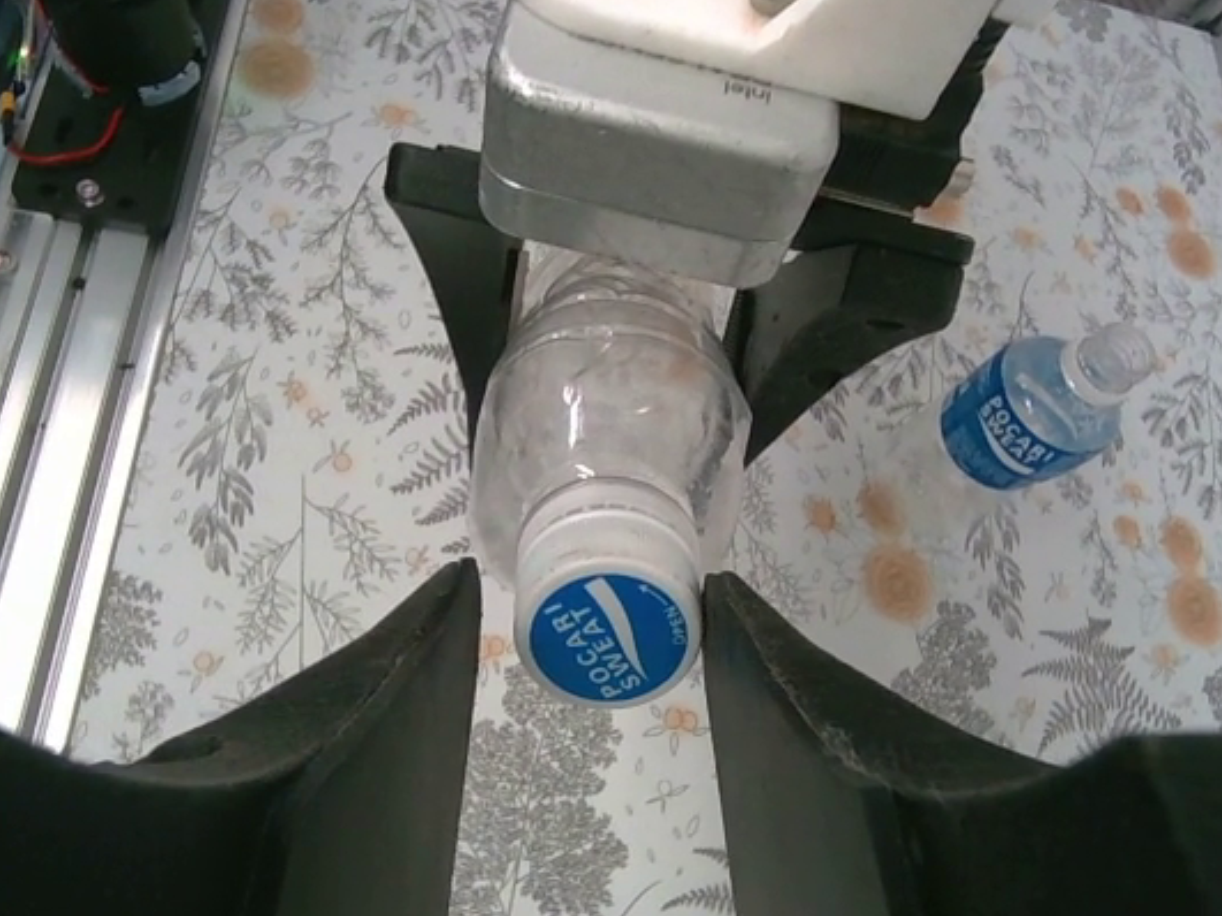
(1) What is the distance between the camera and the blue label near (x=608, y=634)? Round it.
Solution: Roughly 14cm.
